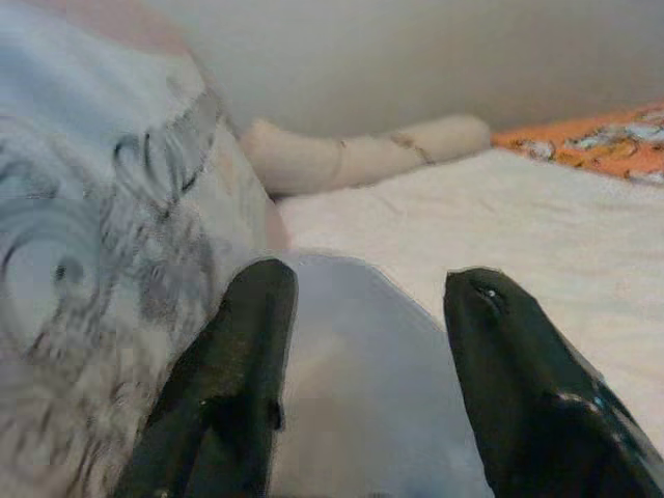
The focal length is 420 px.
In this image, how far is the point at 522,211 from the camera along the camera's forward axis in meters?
0.839

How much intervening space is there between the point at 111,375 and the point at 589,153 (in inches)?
45.37

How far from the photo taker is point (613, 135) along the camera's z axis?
1.125 m

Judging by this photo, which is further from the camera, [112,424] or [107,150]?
[107,150]

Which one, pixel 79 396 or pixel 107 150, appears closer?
pixel 79 396

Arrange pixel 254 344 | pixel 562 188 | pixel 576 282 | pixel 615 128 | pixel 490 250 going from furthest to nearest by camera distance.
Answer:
pixel 615 128 → pixel 562 188 → pixel 490 250 → pixel 576 282 → pixel 254 344

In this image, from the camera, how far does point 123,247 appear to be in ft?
0.714

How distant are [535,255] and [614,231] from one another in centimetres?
15.3

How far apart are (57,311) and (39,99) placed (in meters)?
0.114

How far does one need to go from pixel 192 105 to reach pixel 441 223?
503 mm

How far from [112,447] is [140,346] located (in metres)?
0.053

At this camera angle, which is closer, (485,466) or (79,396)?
(485,466)

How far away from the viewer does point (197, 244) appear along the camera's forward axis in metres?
0.335

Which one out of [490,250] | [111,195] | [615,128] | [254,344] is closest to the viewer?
[254,344]

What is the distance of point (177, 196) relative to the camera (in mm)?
338

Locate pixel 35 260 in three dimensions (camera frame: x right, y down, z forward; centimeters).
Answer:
(-10.8, 0.4, 15.3)

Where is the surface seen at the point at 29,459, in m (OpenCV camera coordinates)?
(-0.085, 0.058, 0.118)

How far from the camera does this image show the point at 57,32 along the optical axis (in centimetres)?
25.5

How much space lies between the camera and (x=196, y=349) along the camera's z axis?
0.221 ft

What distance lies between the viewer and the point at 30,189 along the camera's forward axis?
0.166 metres

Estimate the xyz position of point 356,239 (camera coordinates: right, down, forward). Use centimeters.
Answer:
(4.1, -2.1, 83.7)

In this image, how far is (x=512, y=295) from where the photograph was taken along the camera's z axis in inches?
3.21

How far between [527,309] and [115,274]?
18.5cm
